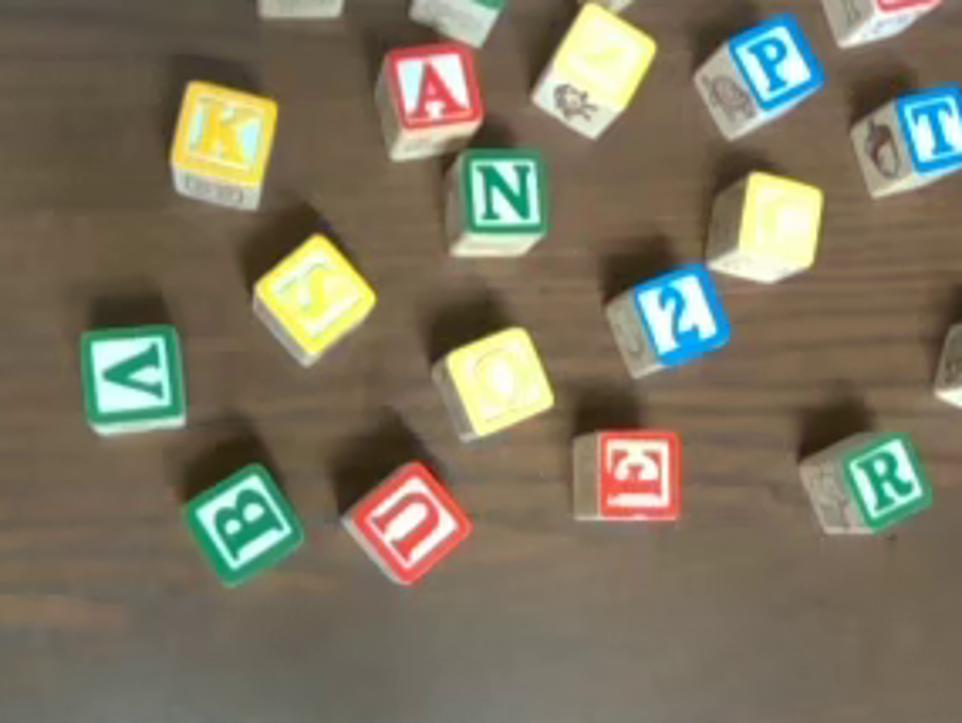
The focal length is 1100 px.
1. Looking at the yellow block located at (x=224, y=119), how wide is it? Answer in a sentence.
Width-wise, the yellow block located at (x=224, y=119) comes in at 0.030 m.
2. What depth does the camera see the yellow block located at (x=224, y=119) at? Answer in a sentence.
The camera is separated from the yellow block located at (x=224, y=119) by 0.360 m.
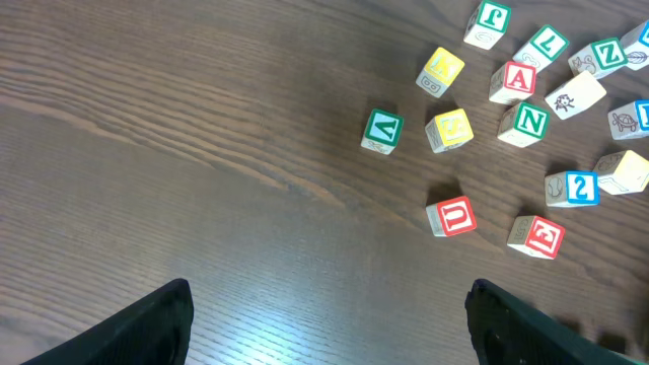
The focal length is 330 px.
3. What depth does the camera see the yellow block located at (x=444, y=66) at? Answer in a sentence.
The camera is separated from the yellow block located at (x=444, y=66) by 0.311 m.
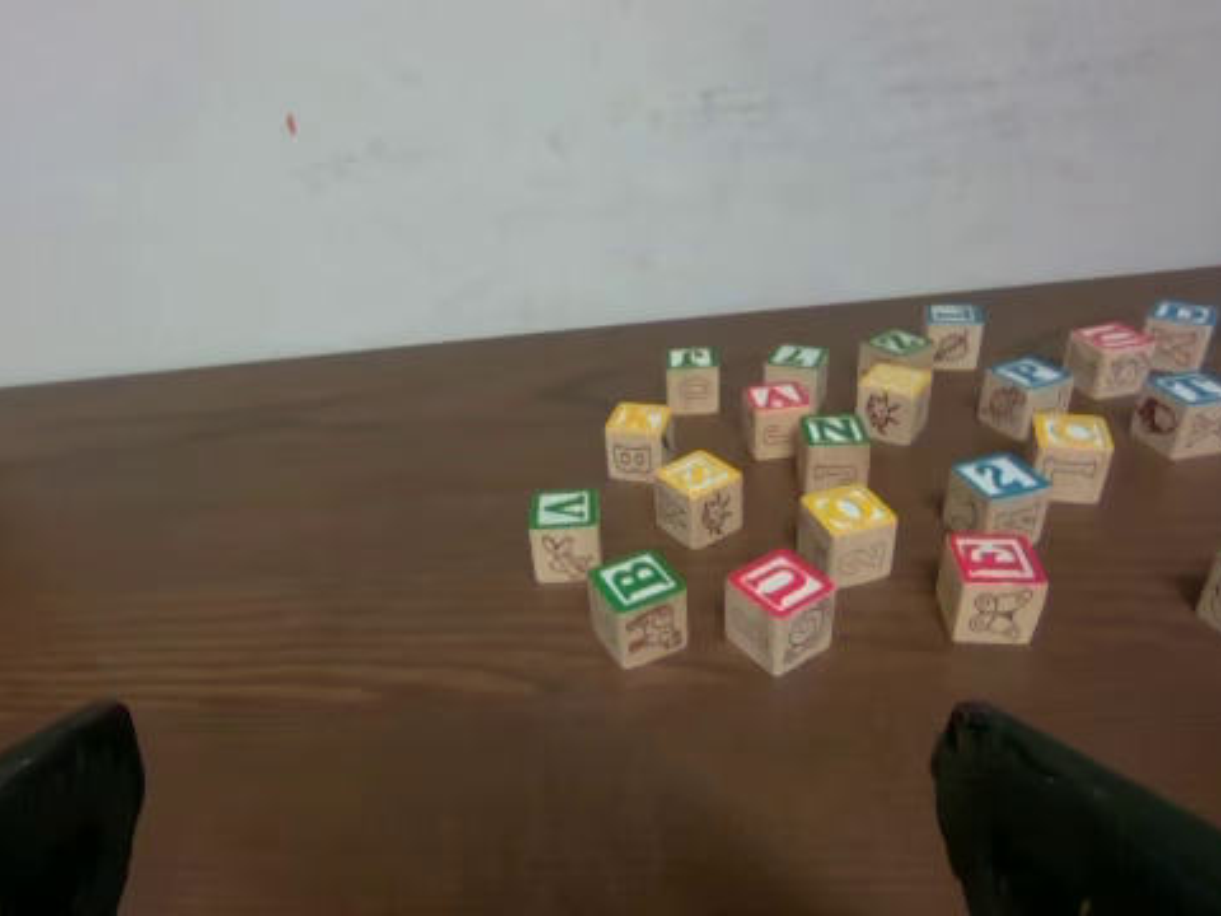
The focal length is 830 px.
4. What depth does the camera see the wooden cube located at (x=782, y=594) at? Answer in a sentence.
The camera is separated from the wooden cube located at (x=782, y=594) by 0.306 m.
